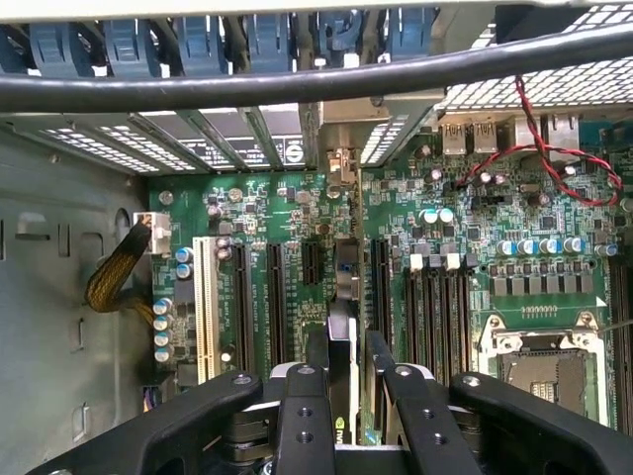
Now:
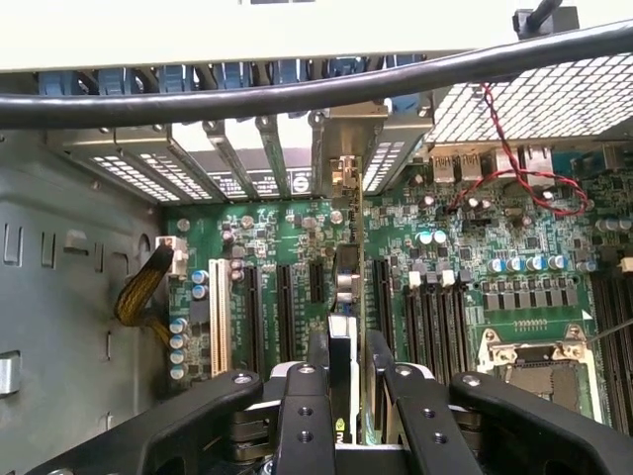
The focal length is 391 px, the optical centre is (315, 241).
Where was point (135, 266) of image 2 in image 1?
[112, 245]
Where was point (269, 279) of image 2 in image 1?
[259, 258]
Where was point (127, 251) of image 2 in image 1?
[100, 230]
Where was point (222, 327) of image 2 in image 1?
[207, 308]
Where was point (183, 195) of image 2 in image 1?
[162, 166]
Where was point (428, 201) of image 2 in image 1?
[435, 175]
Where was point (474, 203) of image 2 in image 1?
[486, 178]
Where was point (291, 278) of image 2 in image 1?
[282, 257]
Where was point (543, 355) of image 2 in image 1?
[550, 344]
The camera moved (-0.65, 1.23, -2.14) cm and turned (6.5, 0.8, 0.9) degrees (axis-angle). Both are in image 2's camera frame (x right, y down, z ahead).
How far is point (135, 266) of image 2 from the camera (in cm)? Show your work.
Match in image 1: (112, 245)
Lens distortion: small
Corrected for the turn = (112, 245) rotated by (-6.5, -0.8, -0.9) degrees = (104, 293)
Parallax in x = 104 - 135 = -31 px
Pixels from centre = 104 - 315 = -211 px
Depth = (focal length * move right - pixels from centre * move ahead) / parallax = (391 * (-0.65) - (-211) * (-2.14)) / (-31) = (-254.15 - 451.54) / (-31) = -705.69 / (-31) = 22.8 cm
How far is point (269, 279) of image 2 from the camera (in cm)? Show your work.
Match in image 1: (259, 258)
Lens distortion: small
Corrected for the turn = (259, 258) rotated by (-6.5, -0.8, -0.9) degrees = (253, 304)
Parallax in y = 304 - 279 = 25 px
Pixels from centre = 304 - 241 = 63 px
Depth = (focal length * move down - pixels from centre * move ahead) / parallax = (391 * 1.23 - 63 * (-2.14)) / 25 = (480.93 - (-134.82)) / 25 = 615.75 / 25 = 24.6 cm
